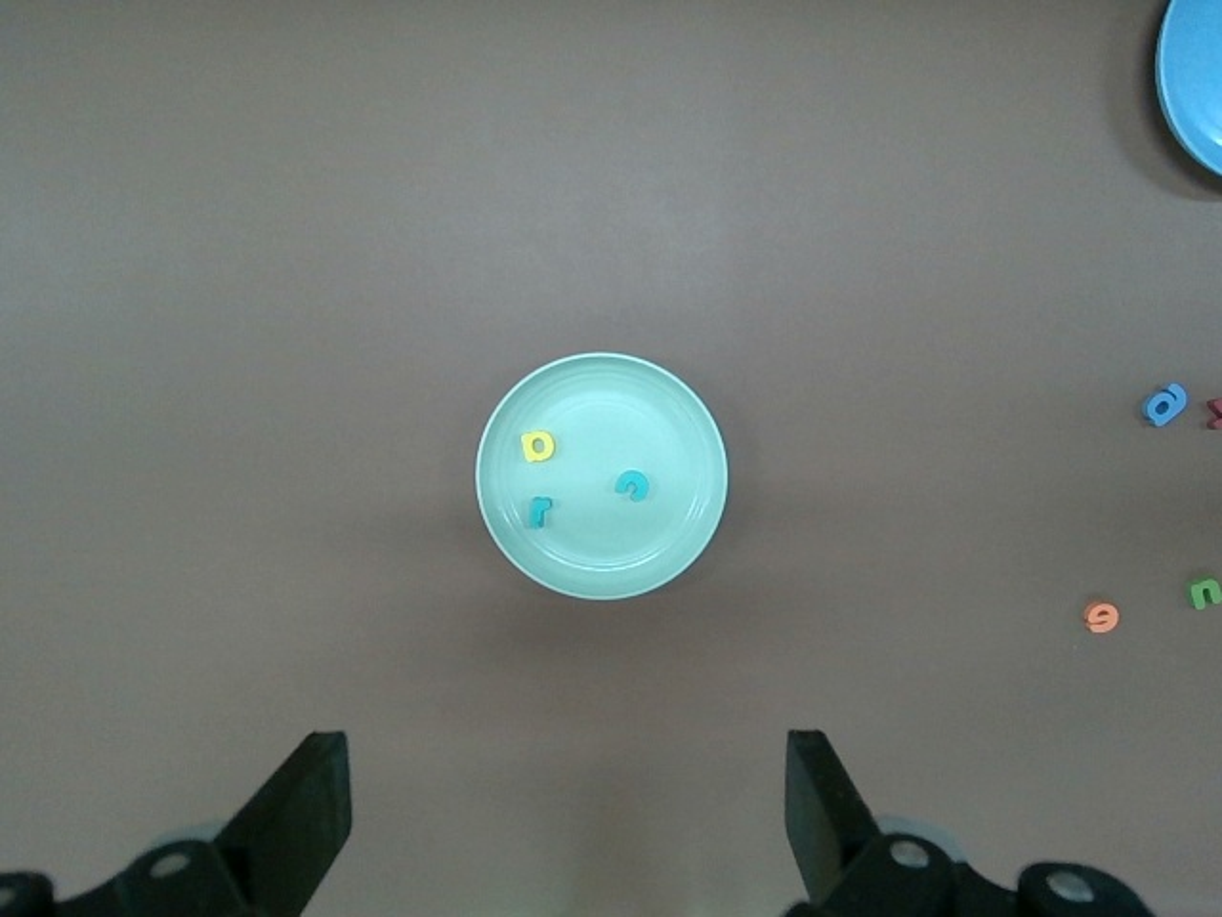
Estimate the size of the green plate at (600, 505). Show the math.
Physical size ≈ 19.7 cm
Edges: (476, 476), (726, 476)
Size in pixels = 726 − 476 = 250 px
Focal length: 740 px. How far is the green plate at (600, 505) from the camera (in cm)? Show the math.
Distance from the camera = focal length × physical size ÷ size in pixels = 740 × 19.7 ÷ 250 = 58.3 cm
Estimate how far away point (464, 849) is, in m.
0.663
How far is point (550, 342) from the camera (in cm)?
58.9
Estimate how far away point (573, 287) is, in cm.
58.2
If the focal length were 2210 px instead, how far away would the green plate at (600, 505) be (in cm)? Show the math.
Distance from the camera = focal length × physical size ÷ size in pixels = 2210 × 19.7 ÷ 250 = 174.1 cm
